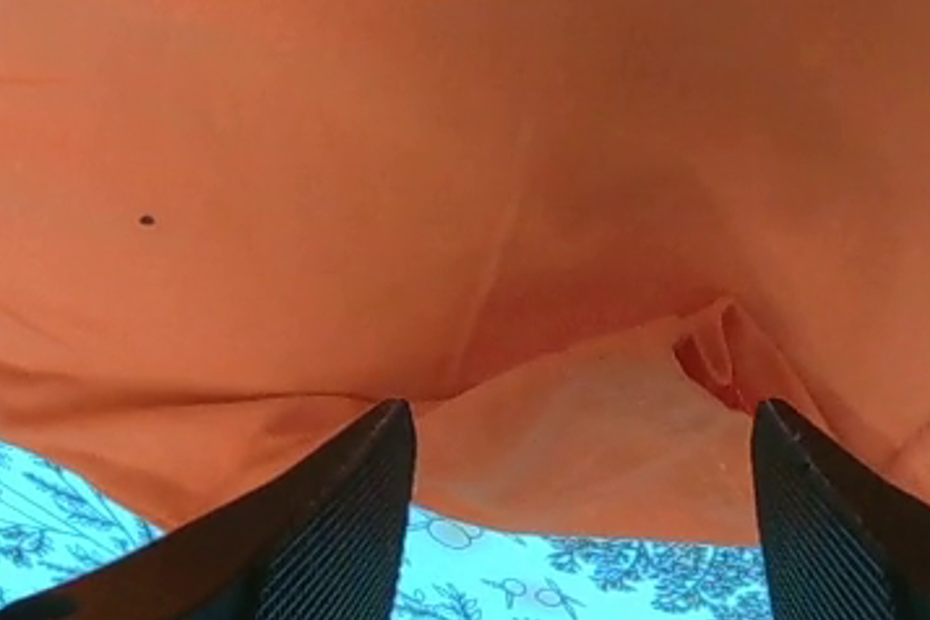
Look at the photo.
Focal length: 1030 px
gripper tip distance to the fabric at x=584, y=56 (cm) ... 5.8
